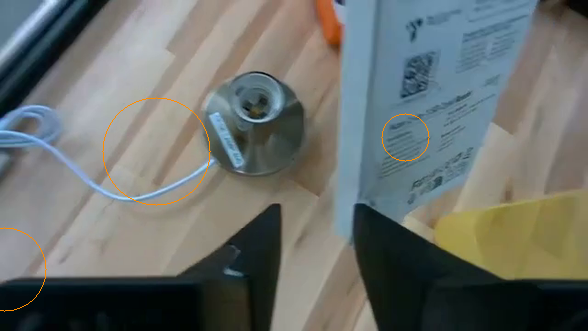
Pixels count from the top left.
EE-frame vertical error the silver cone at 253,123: up: 1.2 centimeters
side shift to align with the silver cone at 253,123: left: 4.1 centimeters
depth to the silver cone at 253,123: 21.8 centimeters
